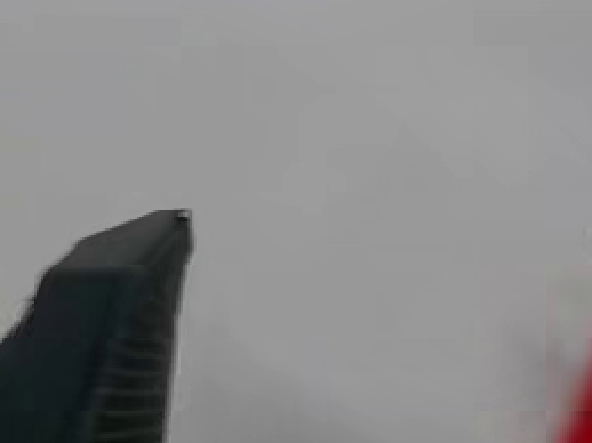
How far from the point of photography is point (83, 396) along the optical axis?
66mm

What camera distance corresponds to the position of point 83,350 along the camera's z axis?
0.226ft

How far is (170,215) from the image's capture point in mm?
98

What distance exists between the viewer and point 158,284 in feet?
0.268

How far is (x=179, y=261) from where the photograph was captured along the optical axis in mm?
91

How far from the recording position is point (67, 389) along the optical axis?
66mm
